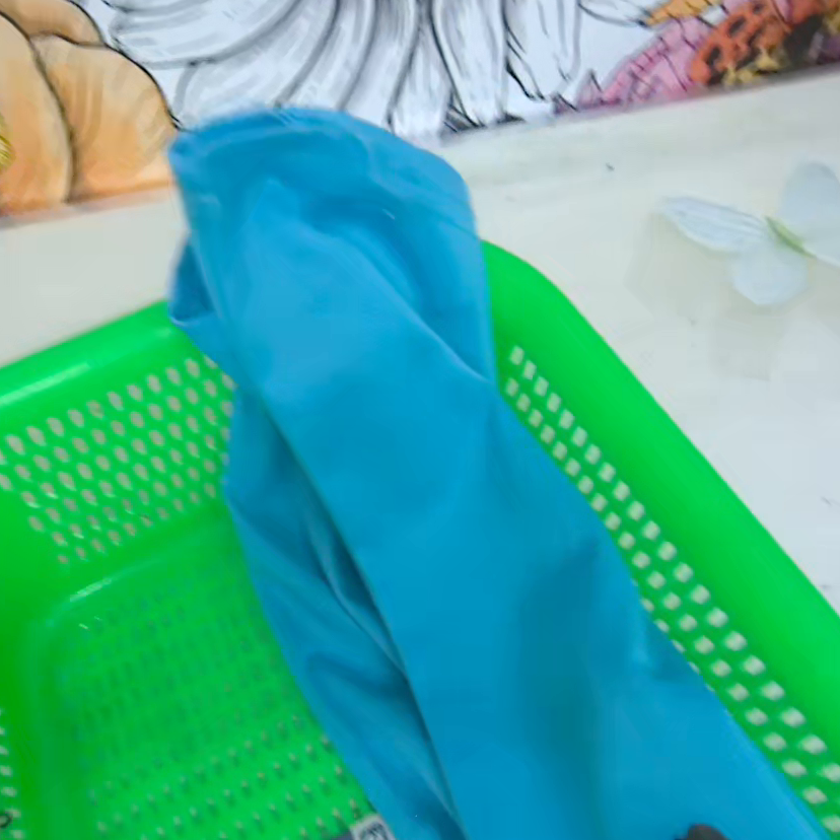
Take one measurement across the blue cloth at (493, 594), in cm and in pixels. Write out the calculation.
Real size ≈ 12.4 cm
Edges: (309, 701), (605, 531)
Apparent size = √((605 - 309)² + (701 - 531)²) = 341 px
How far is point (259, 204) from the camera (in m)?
0.208
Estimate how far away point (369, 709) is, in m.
0.251
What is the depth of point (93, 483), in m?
0.267
